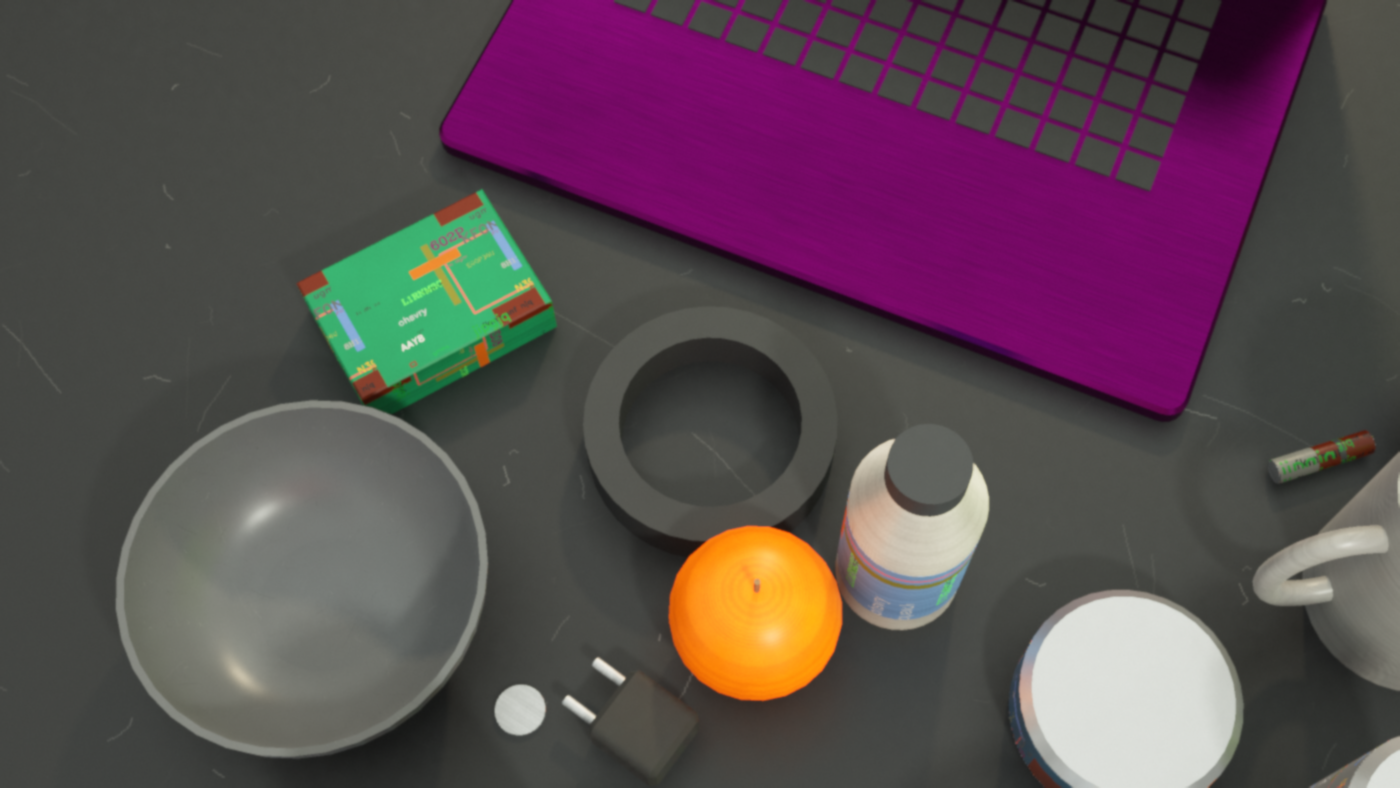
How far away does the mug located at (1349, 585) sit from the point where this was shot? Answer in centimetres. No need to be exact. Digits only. 65
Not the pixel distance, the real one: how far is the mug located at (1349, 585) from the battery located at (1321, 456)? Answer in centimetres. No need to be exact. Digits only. 8
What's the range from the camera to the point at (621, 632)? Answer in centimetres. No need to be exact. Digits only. 69
